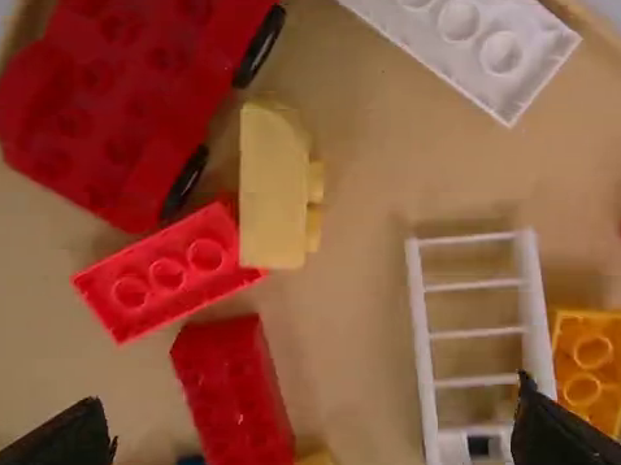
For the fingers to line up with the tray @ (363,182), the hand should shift two centimetres right.
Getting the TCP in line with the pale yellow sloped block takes one centimetre left and two centimetres up.
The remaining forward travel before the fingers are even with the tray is ten centimetres.
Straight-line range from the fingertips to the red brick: ten centimetres.
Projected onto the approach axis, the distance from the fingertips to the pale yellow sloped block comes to seven centimetres.
